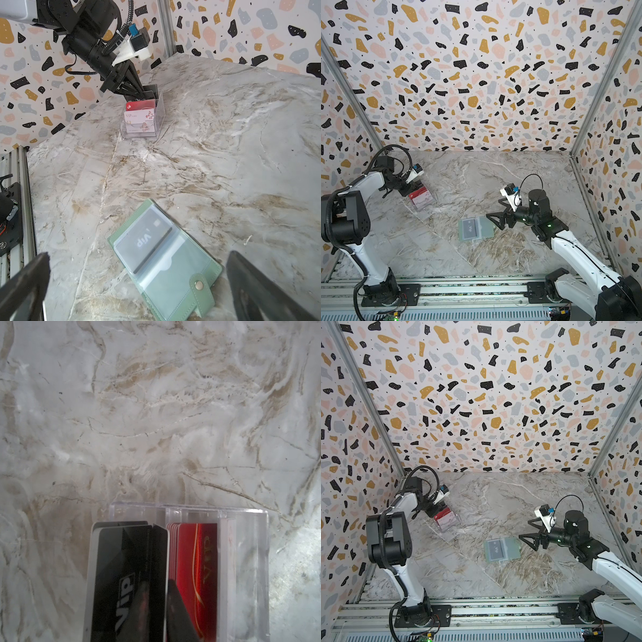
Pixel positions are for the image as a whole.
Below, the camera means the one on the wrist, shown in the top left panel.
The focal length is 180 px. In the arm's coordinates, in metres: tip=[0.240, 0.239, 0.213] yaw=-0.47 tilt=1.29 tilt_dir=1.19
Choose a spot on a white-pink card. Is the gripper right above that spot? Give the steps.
White-pink card: pixel (139, 115)
Going straight down, the gripper lands at: (184, 317)
Error right in the picture ≈ -0.034 m
Error up in the picture ≈ 0.374 m
Picture right, in the arm's axes = (cos(yaw), sin(yaw)) = (cos(-0.47), sin(-0.47)) = (0.892, -0.453)
Picture up, in the arm's axes = (-sin(yaw), cos(yaw)) = (0.453, 0.892)
Move = error right · picture right + error up · picture up = -0.034 · (0.892, -0.453) + 0.374 · (0.453, 0.892) = (0.139, 0.349) m
New position = tip + move = (0.240, 0.239) + (0.139, 0.349) = (0.379, 0.588) m
Length of the move = √(0.139² + 0.349²) = 0.376 m
Lined up (within 0.02 m)? 0.376 ≥ 0.02, so no
